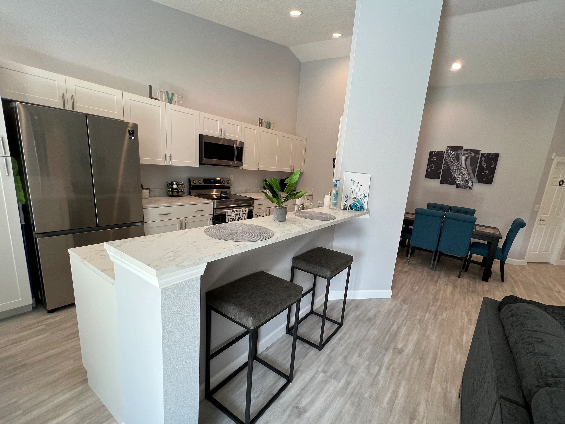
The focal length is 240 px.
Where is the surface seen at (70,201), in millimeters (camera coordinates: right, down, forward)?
(-1925, -98, 2213)

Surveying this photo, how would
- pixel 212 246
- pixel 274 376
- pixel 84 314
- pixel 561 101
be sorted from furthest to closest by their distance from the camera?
1. pixel 561 101
2. pixel 274 376
3. pixel 84 314
4. pixel 212 246

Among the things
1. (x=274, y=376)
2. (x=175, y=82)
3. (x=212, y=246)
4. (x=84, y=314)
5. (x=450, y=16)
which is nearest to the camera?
(x=212, y=246)

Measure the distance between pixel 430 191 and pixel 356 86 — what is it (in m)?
3.76

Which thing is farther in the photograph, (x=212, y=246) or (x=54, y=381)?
(x=54, y=381)

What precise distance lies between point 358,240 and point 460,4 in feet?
9.10

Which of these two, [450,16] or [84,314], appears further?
[450,16]

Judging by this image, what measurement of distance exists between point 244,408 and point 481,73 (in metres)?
5.79

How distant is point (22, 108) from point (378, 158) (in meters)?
3.17

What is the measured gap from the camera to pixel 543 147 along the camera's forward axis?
4.24 meters

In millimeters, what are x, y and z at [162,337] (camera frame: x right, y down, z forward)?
(-451, 472, 915)

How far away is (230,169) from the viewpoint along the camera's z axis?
4.45 m

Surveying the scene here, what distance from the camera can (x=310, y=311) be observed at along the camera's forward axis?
2553 millimetres

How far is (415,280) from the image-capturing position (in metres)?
3.62

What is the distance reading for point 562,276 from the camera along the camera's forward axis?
4.22 meters

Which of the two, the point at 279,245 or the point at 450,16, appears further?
the point at 450,16

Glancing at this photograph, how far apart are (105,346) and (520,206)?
20.5 feet

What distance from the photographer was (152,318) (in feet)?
3.04

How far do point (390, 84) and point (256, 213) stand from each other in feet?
9.07

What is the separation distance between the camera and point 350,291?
297cm

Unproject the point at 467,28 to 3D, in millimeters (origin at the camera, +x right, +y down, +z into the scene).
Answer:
(2283, -2266, 3006)

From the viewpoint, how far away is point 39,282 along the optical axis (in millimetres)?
2256

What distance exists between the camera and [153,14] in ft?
10.1
